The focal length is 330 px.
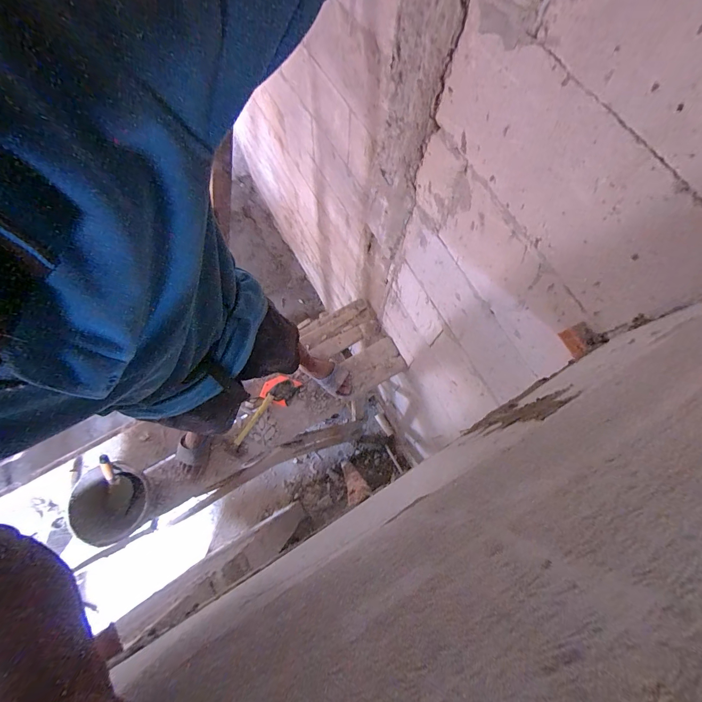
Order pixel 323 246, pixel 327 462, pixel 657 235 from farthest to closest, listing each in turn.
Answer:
pixel 327 462
pixel 323 246
pixel 657 235

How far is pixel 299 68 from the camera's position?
1169 millimetres

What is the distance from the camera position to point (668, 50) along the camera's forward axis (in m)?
0.321

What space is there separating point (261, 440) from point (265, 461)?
103 mm

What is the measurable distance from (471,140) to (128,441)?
1.529 meters

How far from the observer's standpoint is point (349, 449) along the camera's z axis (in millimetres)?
2582

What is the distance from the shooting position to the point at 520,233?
58.3 centimetres

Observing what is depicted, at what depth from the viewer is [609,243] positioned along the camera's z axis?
452mm

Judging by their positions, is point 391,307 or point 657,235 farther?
point 391,307

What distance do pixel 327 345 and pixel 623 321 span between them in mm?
1142

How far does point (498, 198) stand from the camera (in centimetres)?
59.3

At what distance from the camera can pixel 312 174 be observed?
5.220 feet

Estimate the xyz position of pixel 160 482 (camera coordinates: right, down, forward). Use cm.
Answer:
(-74.6, 51.3, 129.5)

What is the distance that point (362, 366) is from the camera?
1.481 m

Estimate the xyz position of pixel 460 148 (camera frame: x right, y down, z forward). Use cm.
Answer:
(20.7, -38.1, 62.3)

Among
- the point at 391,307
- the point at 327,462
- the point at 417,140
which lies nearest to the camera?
the point at 417,140

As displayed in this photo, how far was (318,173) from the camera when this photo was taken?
60.03 inches

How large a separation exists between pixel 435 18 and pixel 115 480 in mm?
1577

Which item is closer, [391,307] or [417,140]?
[417,140]

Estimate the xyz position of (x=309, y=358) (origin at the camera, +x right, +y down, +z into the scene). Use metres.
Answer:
(-0.183, 0.034, 1.447)

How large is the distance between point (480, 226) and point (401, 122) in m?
0.300

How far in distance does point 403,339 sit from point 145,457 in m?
1.138

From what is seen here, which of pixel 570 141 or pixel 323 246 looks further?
pixel 323 246
